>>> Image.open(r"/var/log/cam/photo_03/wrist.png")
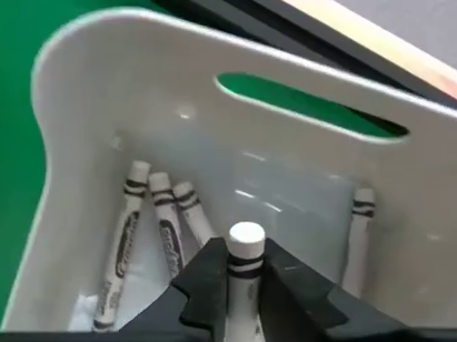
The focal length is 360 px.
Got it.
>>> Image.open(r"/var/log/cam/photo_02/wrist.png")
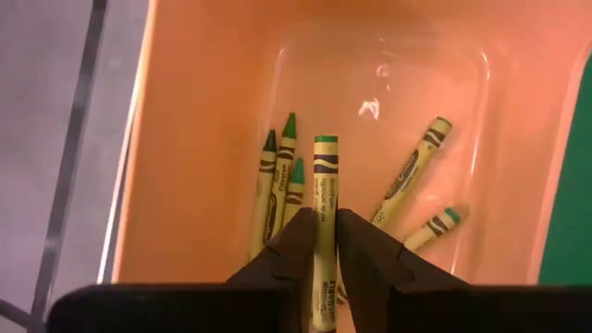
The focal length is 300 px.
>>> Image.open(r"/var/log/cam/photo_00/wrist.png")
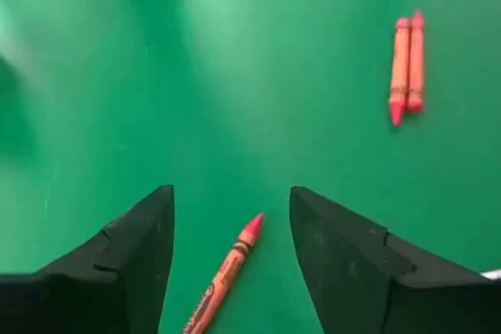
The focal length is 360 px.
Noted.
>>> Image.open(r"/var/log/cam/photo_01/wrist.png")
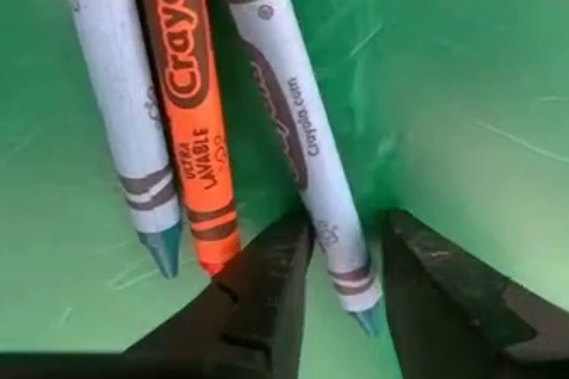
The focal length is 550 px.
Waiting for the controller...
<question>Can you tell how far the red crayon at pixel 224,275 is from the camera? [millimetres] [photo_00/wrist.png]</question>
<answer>178 millimetres</answer>
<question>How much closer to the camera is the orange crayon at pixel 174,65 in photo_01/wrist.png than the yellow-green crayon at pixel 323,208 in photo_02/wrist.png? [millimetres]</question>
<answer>24 millimetres</answer>
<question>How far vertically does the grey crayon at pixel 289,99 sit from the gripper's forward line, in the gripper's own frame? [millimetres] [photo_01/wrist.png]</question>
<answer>31 millimetres up</answer>
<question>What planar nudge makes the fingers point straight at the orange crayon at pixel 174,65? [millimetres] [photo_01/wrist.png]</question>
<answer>29 millimetres to the left and 38 millimetres up</answer>
